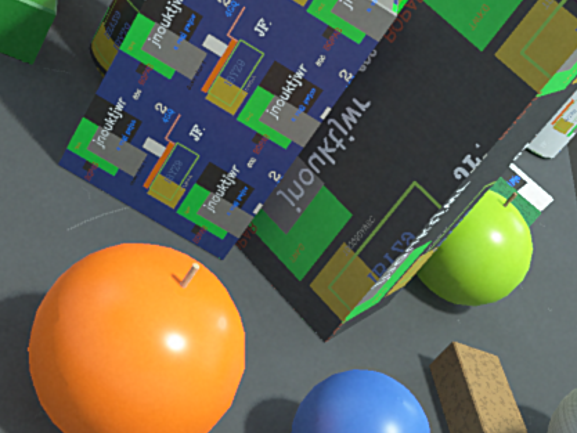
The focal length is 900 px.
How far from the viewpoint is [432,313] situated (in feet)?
1.734

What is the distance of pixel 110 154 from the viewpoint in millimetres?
433

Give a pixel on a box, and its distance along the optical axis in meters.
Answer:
(433,119), 0.396 meters

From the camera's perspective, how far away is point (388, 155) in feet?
1.352

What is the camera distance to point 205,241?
1.484ft

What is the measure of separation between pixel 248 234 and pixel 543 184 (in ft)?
1.267

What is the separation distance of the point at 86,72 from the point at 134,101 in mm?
114

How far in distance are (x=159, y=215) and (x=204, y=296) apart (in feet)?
0.458

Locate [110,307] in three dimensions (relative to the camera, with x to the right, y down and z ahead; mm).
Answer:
(-59, 30, 298)

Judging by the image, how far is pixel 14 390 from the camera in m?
0.334

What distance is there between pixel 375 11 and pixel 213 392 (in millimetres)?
173

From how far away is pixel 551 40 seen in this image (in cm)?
36.1

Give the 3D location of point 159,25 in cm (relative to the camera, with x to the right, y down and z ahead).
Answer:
(-5.7, -8.5, 39.4)

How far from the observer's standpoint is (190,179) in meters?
0.434

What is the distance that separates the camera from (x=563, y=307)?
623mm
